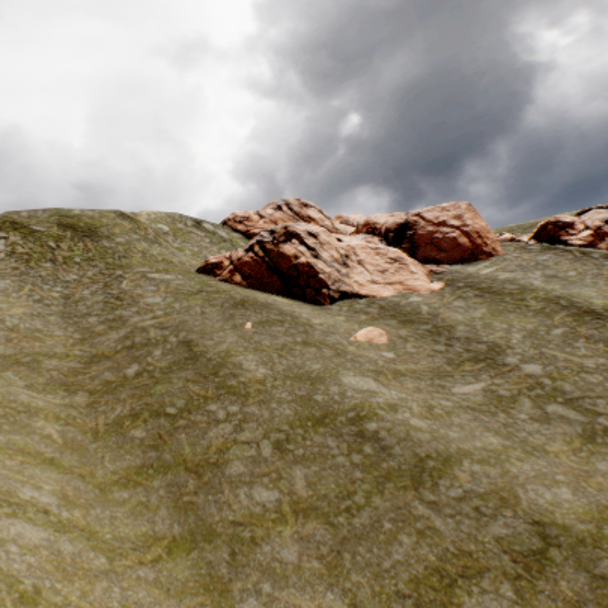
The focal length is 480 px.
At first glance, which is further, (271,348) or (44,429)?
(271,348)

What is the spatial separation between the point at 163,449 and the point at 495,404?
46.0 ft

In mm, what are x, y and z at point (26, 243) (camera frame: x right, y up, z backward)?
(-23828, 5187, -38507)

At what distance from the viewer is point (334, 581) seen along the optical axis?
532 inches

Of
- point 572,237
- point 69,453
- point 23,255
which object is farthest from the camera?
point 572,237

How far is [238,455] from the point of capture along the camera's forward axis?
57.9ft

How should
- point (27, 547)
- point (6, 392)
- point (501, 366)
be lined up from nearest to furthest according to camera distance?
point (27, 547), point (6, 392), point (501, 366)

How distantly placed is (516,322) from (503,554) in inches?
671

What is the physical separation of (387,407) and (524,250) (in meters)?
26.4

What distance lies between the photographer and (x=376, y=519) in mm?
15351

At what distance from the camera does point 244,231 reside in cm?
5896

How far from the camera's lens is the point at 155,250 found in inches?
1707

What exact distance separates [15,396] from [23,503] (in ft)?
23.2

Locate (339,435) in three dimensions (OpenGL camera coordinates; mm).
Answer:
(1171, -4701, -18613)

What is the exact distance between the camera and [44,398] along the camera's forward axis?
2017 cm

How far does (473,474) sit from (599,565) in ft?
12.2

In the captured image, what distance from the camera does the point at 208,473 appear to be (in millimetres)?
16793

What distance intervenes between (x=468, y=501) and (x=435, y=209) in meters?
32.6

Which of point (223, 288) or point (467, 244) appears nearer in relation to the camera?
point (223, 288)

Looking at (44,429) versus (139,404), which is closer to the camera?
(44,429)

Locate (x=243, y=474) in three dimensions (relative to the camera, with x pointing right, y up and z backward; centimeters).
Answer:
(-214, -561, -1679)

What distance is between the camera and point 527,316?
2969 centimetres

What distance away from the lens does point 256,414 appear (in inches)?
774
